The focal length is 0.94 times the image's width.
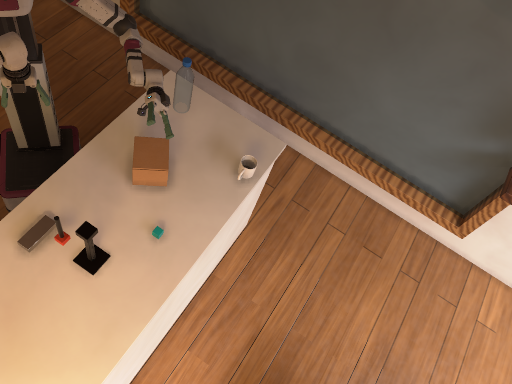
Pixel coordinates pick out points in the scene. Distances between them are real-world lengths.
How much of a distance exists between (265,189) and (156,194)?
1222mm

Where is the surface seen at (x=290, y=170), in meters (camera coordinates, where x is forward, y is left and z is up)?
(3.098, -0.222, 0.139)

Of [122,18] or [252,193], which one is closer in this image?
[122,18]

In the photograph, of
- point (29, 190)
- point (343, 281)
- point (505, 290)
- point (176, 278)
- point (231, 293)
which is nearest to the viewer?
point (176, 278)

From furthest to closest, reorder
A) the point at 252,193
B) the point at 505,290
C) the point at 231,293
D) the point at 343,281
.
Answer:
the point at 505,290, the point at 343,281, the point at 231,293, the point at 252,193

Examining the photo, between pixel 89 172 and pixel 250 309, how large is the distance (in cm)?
119.2

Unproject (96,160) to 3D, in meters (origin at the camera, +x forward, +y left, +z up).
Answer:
(1.862, 0.618, 0.122)

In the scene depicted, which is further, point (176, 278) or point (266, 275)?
point (266, 275)

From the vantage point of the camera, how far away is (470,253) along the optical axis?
9.814ft

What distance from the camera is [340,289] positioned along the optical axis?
2.75m

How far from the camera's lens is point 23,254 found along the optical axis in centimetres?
162.2

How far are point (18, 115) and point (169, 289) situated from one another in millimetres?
1228

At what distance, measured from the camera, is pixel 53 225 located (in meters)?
1.67

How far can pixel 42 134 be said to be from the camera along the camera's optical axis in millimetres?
2420

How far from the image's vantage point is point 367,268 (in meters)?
2.86

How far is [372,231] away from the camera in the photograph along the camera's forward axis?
3.00 m

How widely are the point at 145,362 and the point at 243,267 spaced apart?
71.4 cm

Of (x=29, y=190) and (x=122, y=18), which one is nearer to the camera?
(x=122, y=18)

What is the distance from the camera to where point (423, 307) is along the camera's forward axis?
2808 millimetres

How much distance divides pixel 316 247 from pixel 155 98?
1551mm

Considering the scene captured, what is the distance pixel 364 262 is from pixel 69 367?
1.86 meters

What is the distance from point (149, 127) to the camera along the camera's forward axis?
1994 millimetres

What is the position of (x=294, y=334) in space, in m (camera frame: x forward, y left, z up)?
(2.561, -0.205, -0.759)
